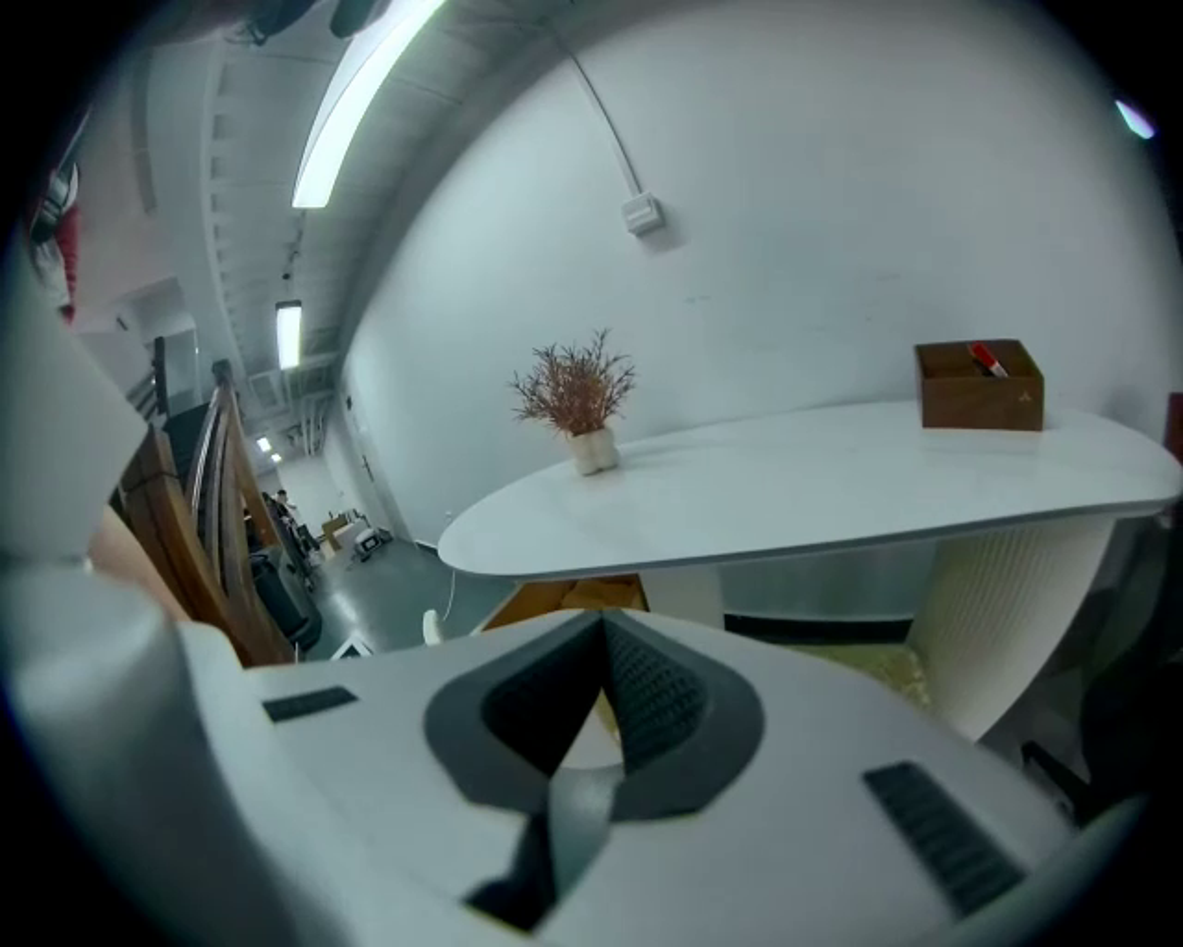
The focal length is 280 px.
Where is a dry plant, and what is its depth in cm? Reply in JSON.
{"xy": [577, 393], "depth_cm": 50.3}
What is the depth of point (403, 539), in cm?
296.7
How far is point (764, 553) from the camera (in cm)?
19.1
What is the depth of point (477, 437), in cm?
132.1
